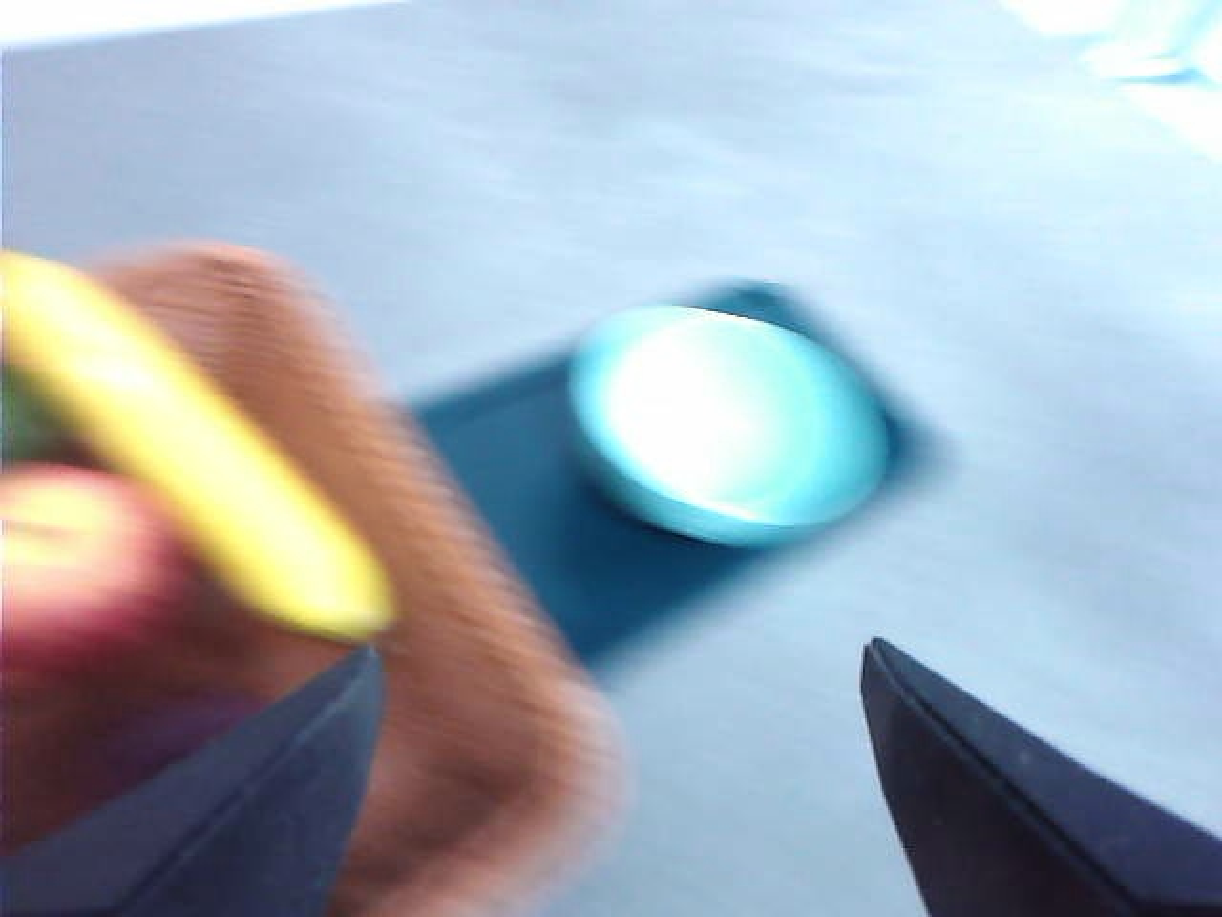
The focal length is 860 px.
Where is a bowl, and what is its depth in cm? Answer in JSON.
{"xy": [734, 426], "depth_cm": 43.0}
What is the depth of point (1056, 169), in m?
0.76
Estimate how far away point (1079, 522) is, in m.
0.50
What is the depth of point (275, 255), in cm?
46.0
